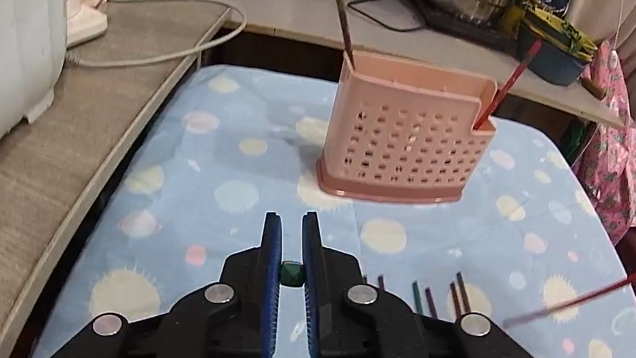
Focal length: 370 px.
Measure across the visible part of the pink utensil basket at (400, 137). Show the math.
Actual size ≈ 15.8 cm
Opposite edges: (394, 201), (424, 64)
Size in pixels = √((424 - 394)² + (201 - 64)²) = 140 px
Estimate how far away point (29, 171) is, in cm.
26.4
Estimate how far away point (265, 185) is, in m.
0.393
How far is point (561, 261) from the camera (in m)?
0.345
